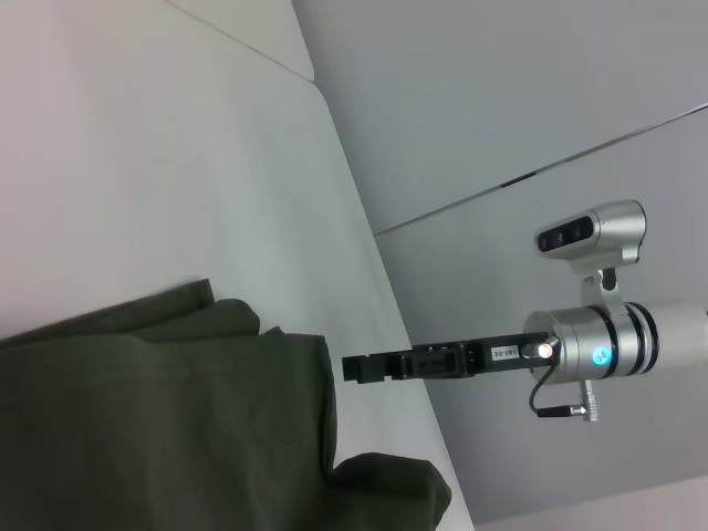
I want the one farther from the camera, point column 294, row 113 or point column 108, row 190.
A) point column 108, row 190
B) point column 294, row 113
B

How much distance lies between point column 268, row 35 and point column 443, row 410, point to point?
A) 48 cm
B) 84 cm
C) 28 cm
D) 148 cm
A

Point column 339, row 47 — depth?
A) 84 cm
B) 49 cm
A

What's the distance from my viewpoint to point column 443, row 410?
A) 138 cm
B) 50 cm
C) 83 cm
C

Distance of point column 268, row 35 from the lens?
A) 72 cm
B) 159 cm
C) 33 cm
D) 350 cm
A

